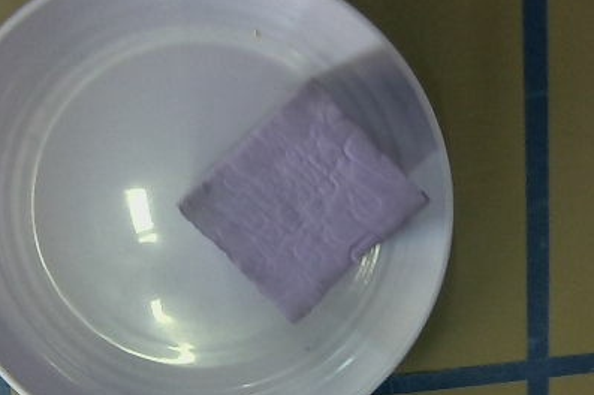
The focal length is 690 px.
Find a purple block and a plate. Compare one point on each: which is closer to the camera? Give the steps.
Purple block: pixel (307, 196), depth: about 22.7 cm
Plate: pixel (98, 106), depth: about 27.2 cm
Depths: 22.7 < 27.2
Answer: purple block
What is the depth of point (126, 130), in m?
0.276
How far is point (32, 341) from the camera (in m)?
0.285
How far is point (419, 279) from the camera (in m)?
0.278
